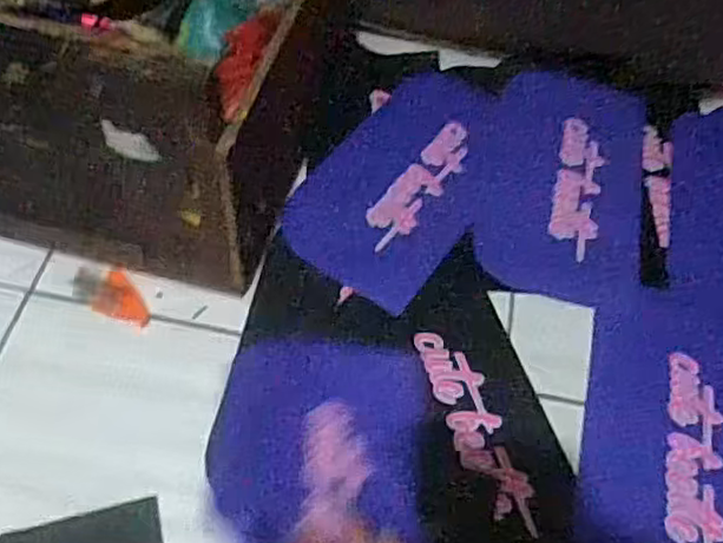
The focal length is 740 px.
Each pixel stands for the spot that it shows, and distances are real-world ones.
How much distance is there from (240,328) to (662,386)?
1.151 feet

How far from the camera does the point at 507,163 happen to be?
732 mm

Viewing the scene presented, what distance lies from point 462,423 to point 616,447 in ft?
0.396

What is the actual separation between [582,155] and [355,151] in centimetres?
22.7

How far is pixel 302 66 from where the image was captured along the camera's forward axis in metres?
0.763

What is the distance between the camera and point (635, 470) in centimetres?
57.1

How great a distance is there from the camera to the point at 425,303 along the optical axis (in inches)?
25.17

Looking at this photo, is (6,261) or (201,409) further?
(6,261)

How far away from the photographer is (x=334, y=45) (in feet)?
2.589

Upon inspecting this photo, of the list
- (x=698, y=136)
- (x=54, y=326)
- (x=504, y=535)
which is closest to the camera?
(x=504, y=535)

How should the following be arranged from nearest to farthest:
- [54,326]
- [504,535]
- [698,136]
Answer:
[504,535]
[54,326]
[698,136]

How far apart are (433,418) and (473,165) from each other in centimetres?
27.1

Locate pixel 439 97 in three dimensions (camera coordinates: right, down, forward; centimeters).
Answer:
(8.2, -18.3, 78.3)

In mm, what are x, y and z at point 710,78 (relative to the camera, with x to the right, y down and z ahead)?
(366, -202, 778)

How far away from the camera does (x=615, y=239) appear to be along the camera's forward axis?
69.1 cm

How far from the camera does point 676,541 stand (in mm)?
542

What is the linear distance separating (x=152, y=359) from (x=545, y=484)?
32.0 centimetres

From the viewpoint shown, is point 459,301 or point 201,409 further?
point 459,301

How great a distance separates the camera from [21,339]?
59.4 centimetres

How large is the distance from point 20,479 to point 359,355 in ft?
0.872

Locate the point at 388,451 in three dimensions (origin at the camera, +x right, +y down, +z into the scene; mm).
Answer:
(20, 133, 551)

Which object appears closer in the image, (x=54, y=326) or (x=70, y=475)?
(x=70, y=475)

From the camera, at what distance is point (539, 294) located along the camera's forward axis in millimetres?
652
